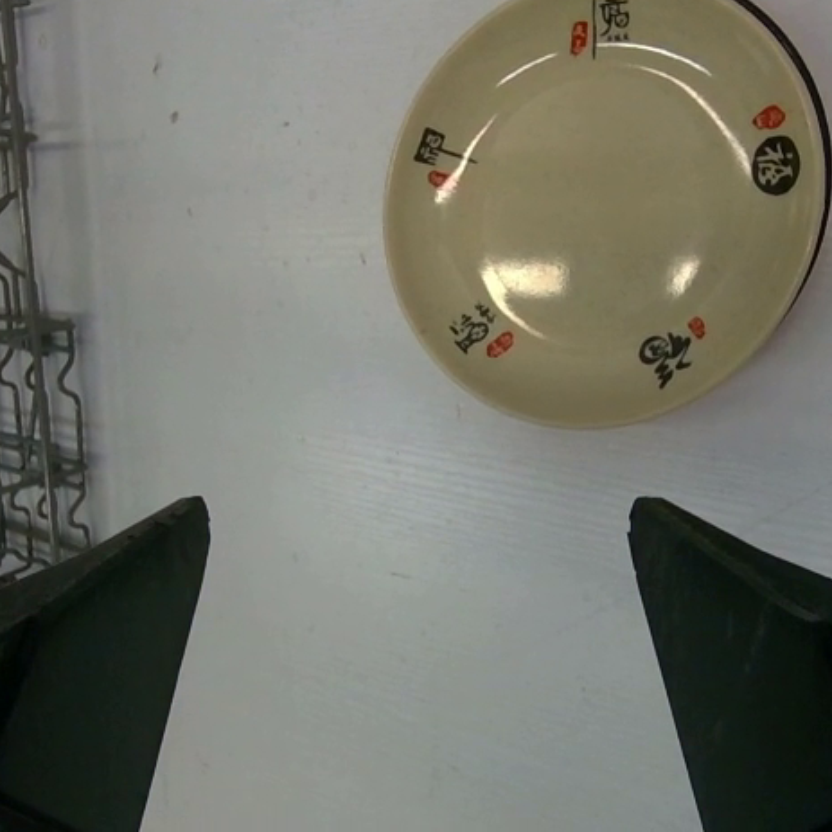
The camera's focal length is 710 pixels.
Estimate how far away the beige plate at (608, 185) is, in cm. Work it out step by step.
Real size ≈ 15.0 cm
Edges: (387, 198), (829, 198)
Apparent size = 829 - 387 = 442 px
Depth = focal length · real size / apparent size = 710 · 15.0 / 442 = 24.1 cm
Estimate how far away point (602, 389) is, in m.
0.250
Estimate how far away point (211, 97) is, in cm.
33.8
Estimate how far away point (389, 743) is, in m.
0.352
